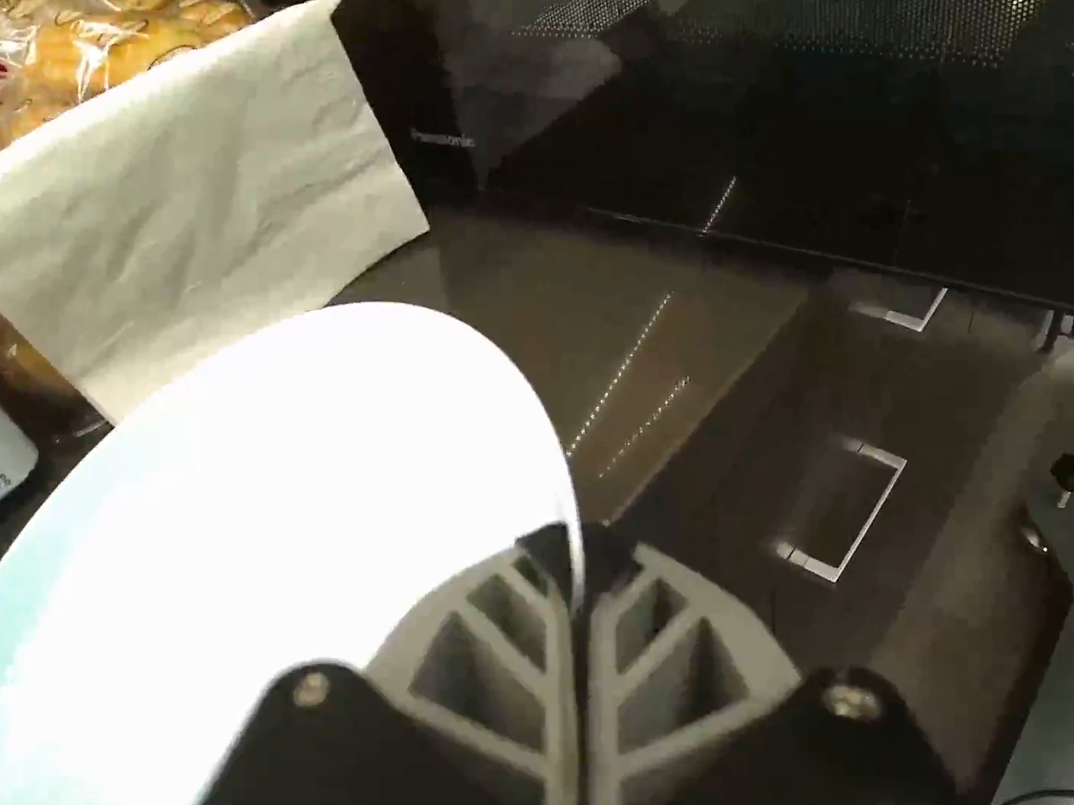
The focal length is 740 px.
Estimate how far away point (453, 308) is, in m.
0.315
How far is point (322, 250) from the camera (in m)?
0.324
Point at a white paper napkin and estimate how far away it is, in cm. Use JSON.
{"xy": [195, 207], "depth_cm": 27.3}
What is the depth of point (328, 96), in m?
0.300
